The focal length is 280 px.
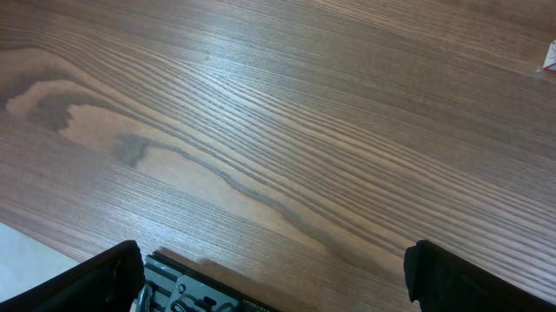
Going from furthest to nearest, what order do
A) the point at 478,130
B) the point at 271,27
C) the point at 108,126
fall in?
the point at 108,126 > the point at 271,27 > the point at 478,130

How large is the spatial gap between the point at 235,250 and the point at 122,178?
0.177m

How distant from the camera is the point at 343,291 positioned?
1.049ft

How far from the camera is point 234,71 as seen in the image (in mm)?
352

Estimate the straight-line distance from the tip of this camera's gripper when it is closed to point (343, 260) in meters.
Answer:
0.254

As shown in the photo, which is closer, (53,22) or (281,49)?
(281,49)

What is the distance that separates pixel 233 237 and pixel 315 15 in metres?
0.288

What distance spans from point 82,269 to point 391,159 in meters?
0.308

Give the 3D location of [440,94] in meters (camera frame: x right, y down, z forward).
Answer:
(0.183, -0.071, 0.317)

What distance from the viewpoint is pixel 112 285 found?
0.263ft

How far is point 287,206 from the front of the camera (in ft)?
1.096

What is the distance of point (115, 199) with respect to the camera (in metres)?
0.366

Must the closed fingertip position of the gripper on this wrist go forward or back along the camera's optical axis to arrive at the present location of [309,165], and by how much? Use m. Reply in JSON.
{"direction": "forward", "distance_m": 0.238}

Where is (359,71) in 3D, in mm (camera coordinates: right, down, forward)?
(94, -100, 331)

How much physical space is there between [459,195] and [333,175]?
13.9cm

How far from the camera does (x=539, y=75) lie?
304 mm

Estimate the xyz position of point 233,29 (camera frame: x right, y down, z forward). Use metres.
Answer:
(-0.058, -0.162, 0.356)

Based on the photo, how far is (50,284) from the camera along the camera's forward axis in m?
0.064

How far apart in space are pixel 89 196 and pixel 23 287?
0.155m

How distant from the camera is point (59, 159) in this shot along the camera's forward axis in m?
0.381

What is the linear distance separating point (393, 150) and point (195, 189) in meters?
0.240

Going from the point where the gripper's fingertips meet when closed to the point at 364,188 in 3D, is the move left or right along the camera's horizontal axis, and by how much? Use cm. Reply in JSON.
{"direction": "right", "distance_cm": 9.9}

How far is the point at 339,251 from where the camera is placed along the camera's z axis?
12.72 inches

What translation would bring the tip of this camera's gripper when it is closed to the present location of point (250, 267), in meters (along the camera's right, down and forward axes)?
(-0.033, 0.099, 0.241)

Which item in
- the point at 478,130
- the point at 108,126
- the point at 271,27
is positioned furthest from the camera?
the point at 108,126

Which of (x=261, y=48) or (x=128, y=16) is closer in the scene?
(x=261, y=48)

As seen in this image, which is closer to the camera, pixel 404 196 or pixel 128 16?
pixel 404 196
